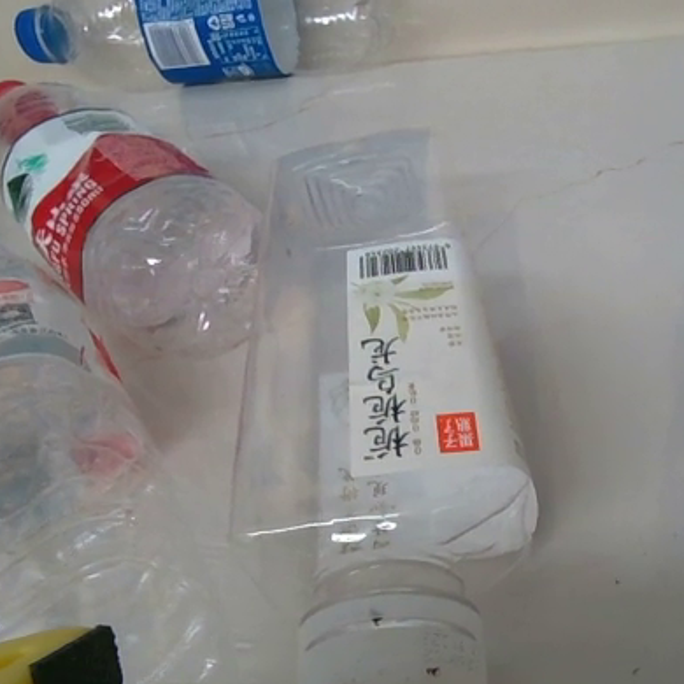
Will a move to the left bring the gripper farther from the white label near column 402, row 456? Format: JSON Answer: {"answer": false}
Should the gripper move right or left so that it ends up closer to the red-labelled bottle near column 114, row 200? Format: JSON Answer: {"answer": "left"}
The white label near column 402, row 456 is where the blue-labelled bottle near column 211, row 25 has to end up. Which way does it move, left or right? Format: JSON Answer: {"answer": "right"}
On screen, is the blue-labelled bottle near column 211, row 25 positioned down or up compared with the white label near column 402, row 456? Format: JSON Answer: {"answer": "up"}
When the red-labelled bottle near column 114, row 200 is moved to the blue-labelled bottle near column 211, row 25, is the motion up or down in the image? Format: JSON Answer: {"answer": "up"}
Would a robot that picked up the white label near column 402, row 456 and carried it to the blue-labelled bottle near column 211, row 25 need to move it farther from the camera or closer to the camera? Format: JSON Answer: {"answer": "farther"}
To reach where the blue-labelled bottle near column 211, row 25 sits, must the red-labelled bottle near column 114, row 200 move closer to the camera or farther from the camera? Format: JSON Answer: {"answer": "farther"}
